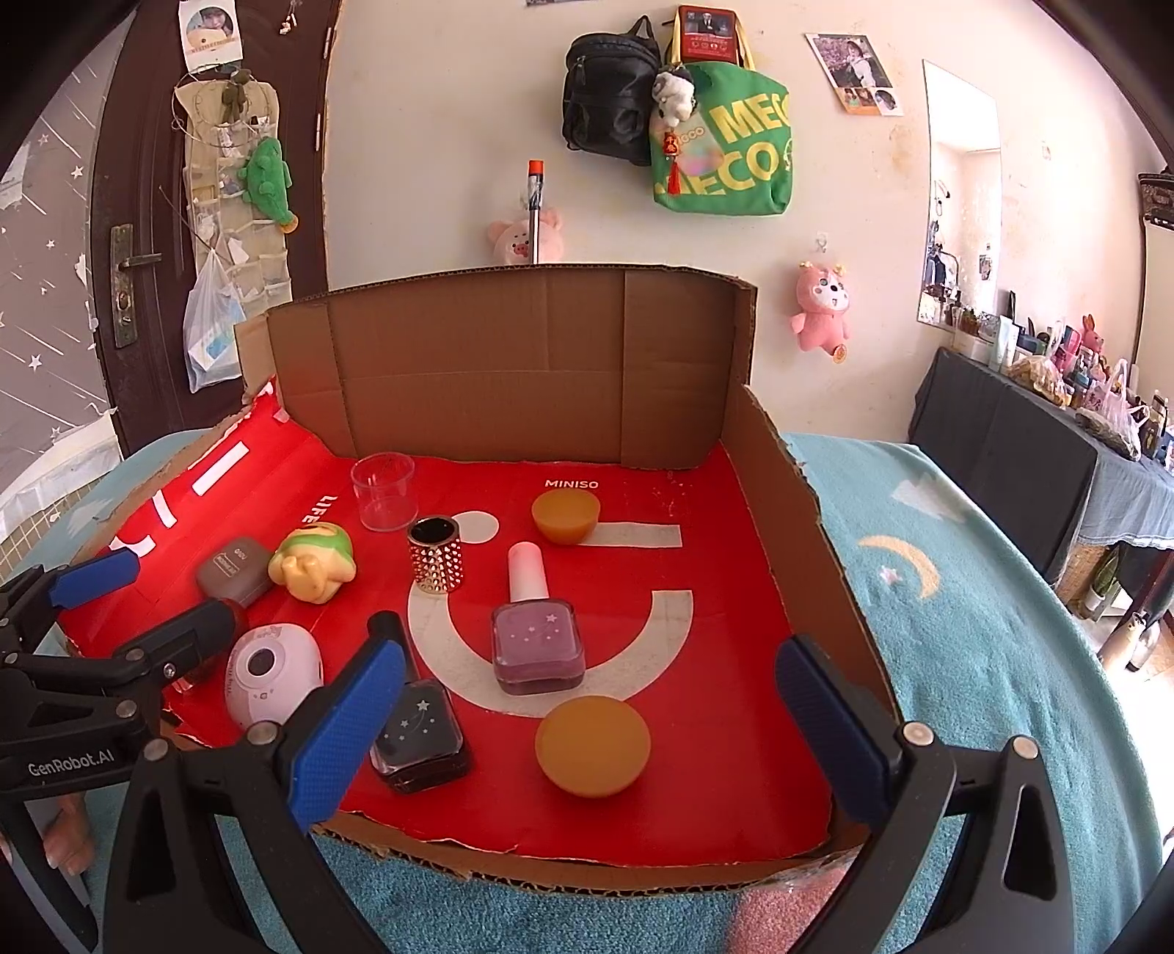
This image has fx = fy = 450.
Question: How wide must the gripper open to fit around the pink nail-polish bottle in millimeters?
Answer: Maybe 32 mm.

